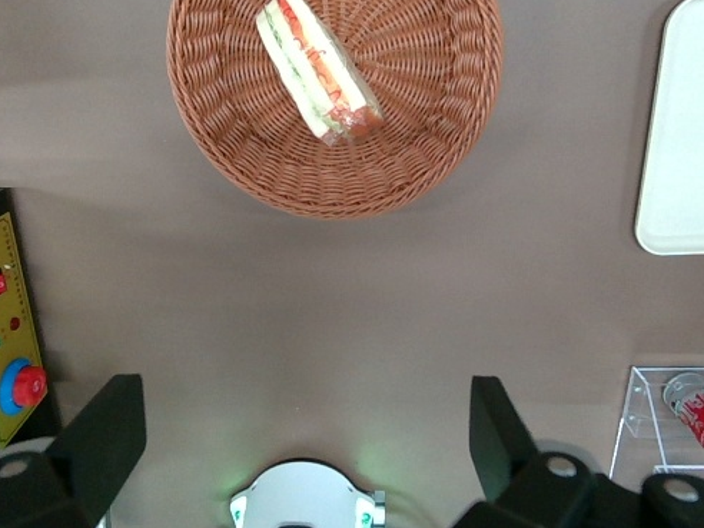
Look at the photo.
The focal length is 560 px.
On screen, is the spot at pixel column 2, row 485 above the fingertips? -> No.
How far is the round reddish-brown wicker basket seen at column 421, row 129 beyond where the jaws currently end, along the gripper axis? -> Approximately 397 millimeters.
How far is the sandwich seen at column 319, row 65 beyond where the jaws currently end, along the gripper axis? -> Approximately 306 millimeters.
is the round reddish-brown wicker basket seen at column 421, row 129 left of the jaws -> No.
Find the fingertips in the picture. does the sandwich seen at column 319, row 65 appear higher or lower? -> Higher.
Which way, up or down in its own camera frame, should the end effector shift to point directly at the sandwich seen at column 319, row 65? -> Up.
